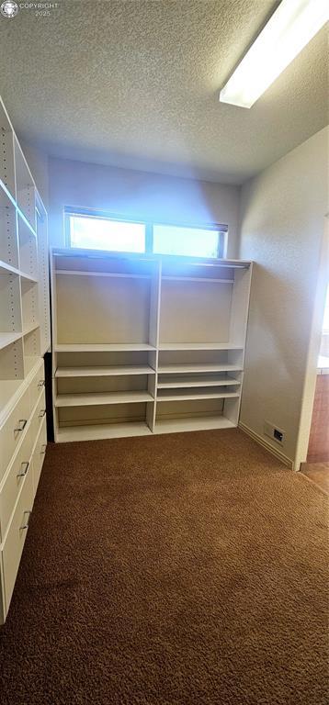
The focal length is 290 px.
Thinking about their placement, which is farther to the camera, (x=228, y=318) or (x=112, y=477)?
(x=228, y=318)

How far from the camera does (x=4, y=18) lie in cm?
135

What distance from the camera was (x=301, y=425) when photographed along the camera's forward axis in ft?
7.80

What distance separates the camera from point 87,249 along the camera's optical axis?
8.37ft

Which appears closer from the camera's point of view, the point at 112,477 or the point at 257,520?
the point at 257,520

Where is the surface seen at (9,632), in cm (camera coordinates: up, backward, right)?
(-112, -118, -62)

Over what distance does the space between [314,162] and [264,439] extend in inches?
92.0

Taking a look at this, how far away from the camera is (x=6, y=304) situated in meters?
1.49

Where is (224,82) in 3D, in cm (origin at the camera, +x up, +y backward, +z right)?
(156, -170, 35)

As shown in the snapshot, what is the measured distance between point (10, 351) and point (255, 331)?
2227 mm

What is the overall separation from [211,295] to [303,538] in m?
2.33

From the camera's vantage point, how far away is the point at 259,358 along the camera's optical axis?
114 inches

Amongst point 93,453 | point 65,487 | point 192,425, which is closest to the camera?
point 65,487

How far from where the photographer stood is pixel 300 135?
2.18 meters

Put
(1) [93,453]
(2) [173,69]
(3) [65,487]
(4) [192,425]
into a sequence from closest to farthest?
1. (2) [173,69]
2. (3) [65,487]
3. (1) [93,453]
4. (4) [192,425]

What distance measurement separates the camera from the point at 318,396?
96.7 inches

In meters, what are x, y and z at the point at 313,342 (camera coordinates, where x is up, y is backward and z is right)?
(0.07, -2.27, 1.15)

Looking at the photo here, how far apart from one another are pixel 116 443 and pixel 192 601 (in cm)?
159

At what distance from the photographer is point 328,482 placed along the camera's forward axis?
2.32 metres

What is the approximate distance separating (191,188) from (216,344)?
1.64 meters

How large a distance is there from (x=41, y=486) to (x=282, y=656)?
167 centimetres

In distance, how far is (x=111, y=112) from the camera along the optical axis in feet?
6.51
